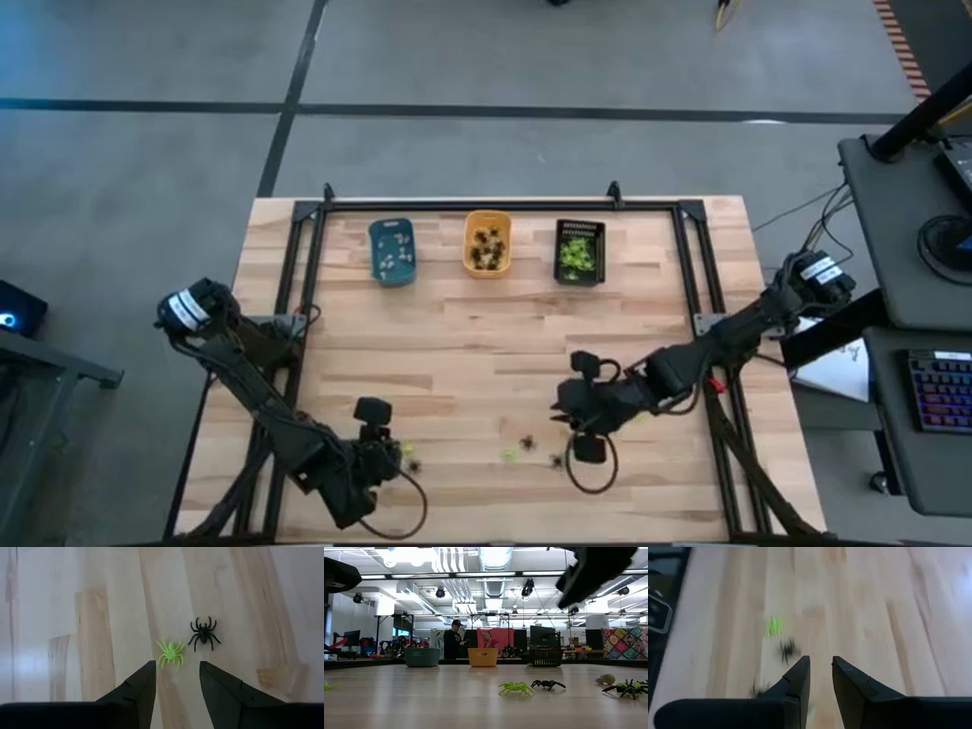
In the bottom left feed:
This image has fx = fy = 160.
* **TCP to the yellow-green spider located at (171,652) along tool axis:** 1.9 in
